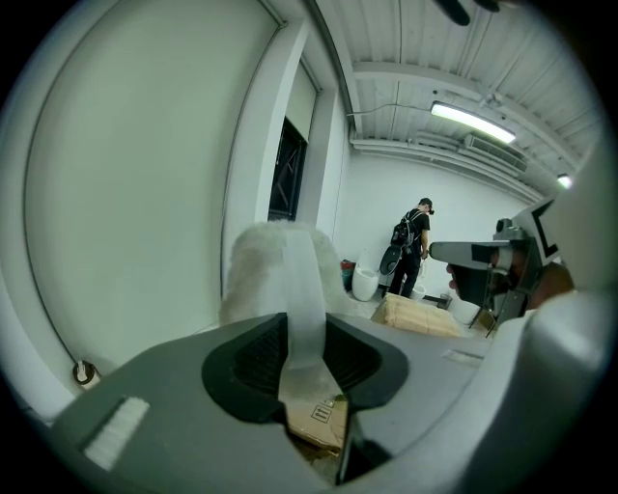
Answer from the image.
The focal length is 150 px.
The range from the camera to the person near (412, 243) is 176 centimeters.
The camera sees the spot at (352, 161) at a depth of 247 centimeters.
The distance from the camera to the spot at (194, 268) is 56 centimeters.
